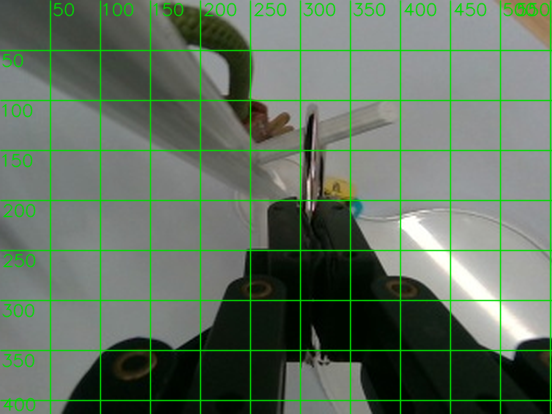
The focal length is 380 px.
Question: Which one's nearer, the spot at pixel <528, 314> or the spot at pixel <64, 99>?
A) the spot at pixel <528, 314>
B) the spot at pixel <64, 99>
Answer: A) the spot at pixel <528, 314>

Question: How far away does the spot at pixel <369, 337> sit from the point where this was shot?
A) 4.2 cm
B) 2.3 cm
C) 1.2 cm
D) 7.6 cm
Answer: D) 7.6 cm

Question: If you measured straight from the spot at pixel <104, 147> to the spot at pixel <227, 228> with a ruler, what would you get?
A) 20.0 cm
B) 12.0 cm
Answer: B) 12.0 cm

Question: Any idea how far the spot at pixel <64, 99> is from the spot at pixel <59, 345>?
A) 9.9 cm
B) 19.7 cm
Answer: B) 19.7 cm

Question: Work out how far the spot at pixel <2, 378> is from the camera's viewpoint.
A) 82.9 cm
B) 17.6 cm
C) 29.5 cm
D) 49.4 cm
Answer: C) 29.5 cm

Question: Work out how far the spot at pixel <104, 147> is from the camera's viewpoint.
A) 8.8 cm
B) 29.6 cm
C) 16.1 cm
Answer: B) 29.6 cm

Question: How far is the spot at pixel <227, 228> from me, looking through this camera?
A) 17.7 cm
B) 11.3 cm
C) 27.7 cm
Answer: C) 27.7 cm

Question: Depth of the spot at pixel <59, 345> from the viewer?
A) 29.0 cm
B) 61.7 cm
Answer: A) 29.0 cm

